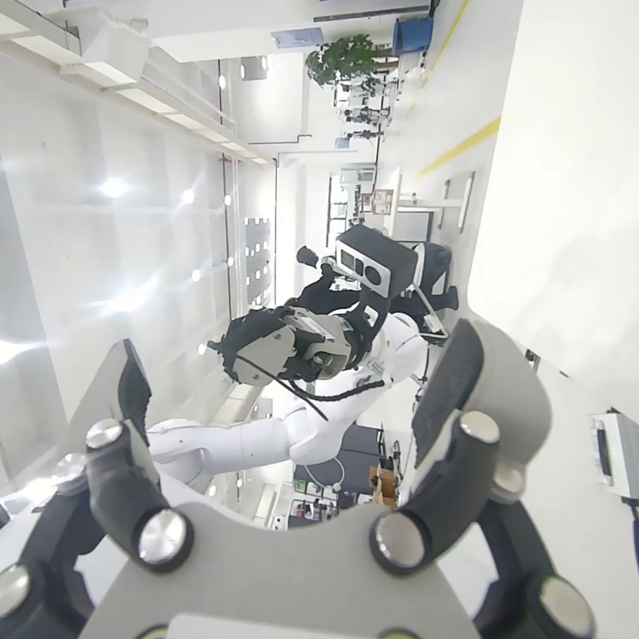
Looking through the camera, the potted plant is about 4.57 m away.
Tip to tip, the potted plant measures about 1.04 m.
